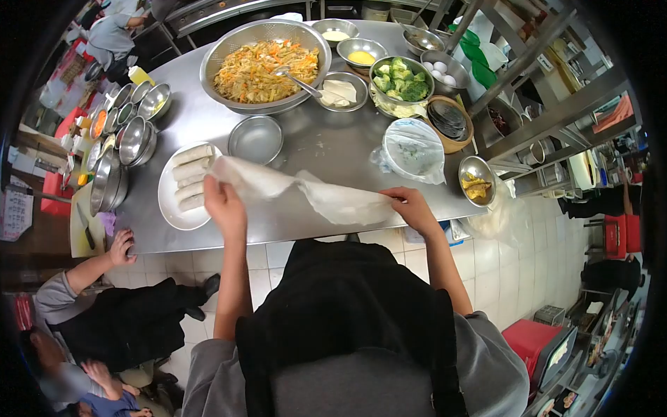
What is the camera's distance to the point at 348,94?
22.01 inches

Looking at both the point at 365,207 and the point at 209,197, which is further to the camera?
the point at 365,207

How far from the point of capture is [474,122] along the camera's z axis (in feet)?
1.923

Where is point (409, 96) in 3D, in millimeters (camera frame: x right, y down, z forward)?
(187, -275, 456)

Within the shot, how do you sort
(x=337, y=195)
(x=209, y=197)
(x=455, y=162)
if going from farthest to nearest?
(x=455, y=162), (x=337, y=195), (x=209, y=197)

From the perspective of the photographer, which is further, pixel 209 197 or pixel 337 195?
pixel 337 195

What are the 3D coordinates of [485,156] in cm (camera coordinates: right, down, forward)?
(48.2, -17.1, 54.8)

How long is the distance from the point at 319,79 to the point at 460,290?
0.556 meters

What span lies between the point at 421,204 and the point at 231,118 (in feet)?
1.916

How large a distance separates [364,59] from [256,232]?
0.613 meters

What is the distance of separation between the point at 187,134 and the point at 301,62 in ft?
1.407

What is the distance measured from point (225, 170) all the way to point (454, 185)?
1.979 ft

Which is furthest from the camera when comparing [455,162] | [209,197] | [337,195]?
[455,162]

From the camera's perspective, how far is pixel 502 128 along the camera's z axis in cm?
55.8

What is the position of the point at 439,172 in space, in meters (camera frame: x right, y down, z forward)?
(0.268, -0.093, 0.493)

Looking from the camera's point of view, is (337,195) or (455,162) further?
(455,162)

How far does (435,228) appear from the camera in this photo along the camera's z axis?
1.223 ft

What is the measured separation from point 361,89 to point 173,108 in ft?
2.186

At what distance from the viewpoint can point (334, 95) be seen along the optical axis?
552 millimetres

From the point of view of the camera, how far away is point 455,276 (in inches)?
13.70

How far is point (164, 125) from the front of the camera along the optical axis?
56.4 cm

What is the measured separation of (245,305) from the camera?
12.90 inches

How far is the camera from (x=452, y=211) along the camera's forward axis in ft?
1.826
